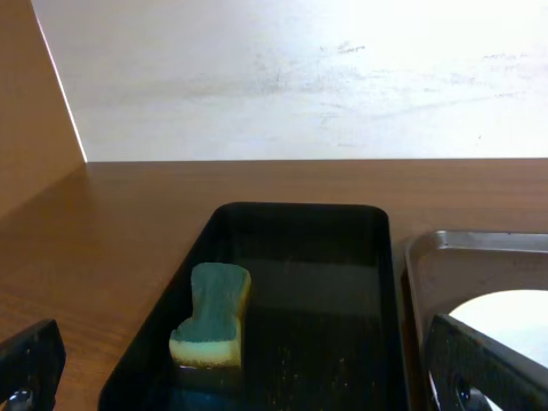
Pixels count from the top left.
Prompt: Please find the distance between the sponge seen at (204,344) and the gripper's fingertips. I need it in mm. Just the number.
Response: 196

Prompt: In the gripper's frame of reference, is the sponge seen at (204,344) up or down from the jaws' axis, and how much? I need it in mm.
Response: down by 141

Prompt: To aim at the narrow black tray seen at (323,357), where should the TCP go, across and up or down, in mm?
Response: right by 59; down by 160

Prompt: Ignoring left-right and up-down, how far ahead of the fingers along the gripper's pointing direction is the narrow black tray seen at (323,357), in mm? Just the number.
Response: 136

